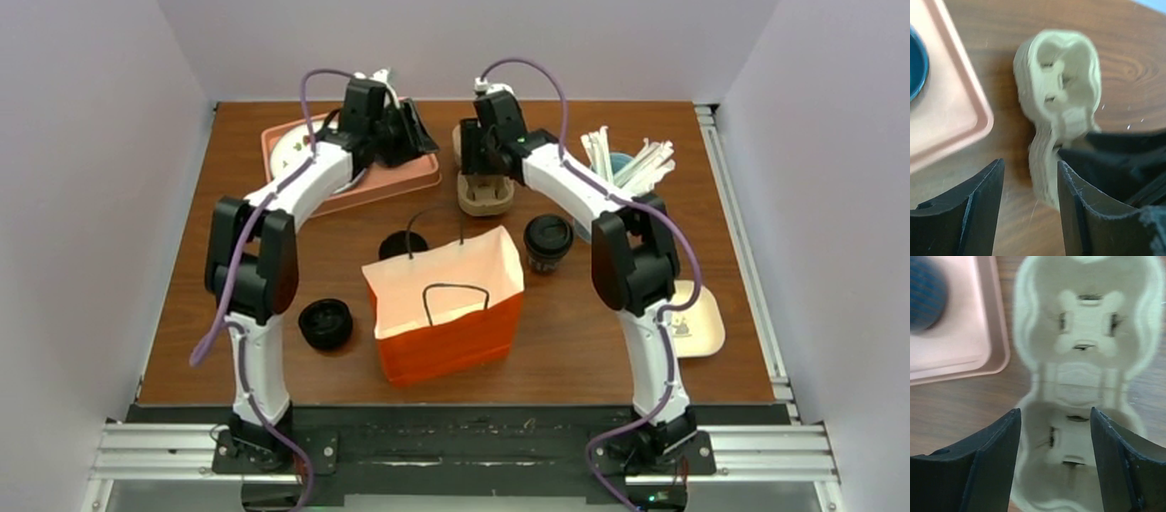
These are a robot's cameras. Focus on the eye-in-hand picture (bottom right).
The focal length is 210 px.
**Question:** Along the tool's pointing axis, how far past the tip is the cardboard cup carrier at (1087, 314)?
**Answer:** 0.090 m

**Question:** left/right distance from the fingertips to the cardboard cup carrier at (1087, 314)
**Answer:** right by 0.029 m

